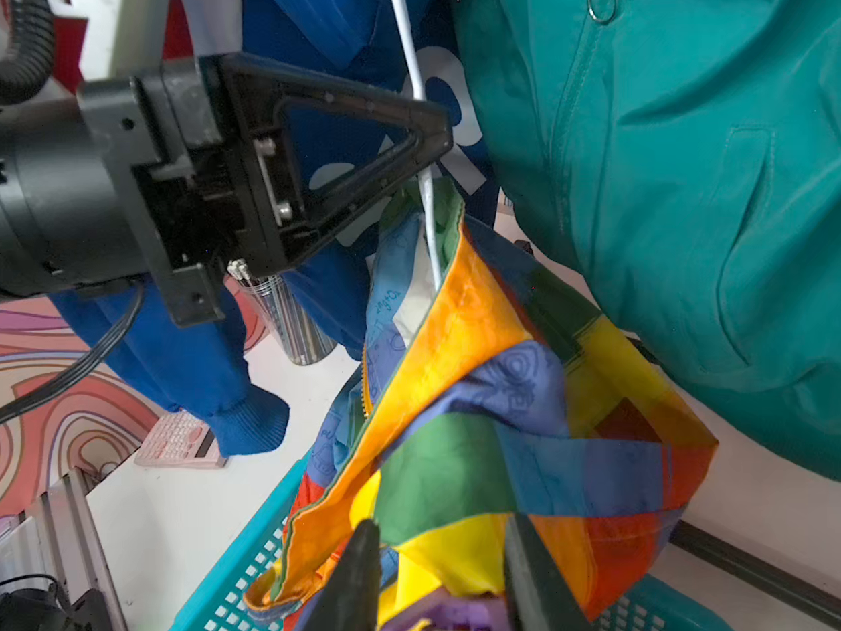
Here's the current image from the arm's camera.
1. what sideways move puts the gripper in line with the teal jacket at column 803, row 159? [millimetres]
The horizontal offset in the image from the tool tip to the teal jacket at column 803, row 159 is 116mm right.
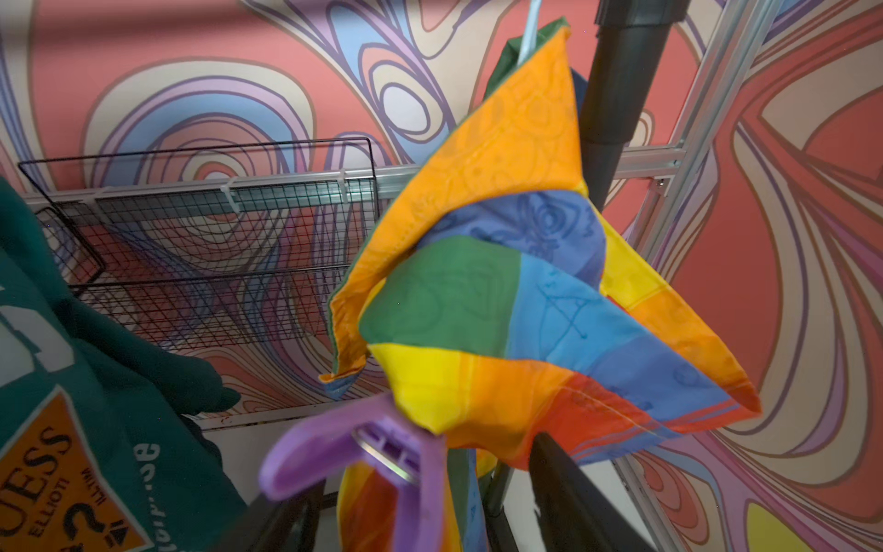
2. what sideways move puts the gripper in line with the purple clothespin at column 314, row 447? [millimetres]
The horizontal offset in the image from the tool tip to the purple clothespin at column 314, row 447 is 26mm left.
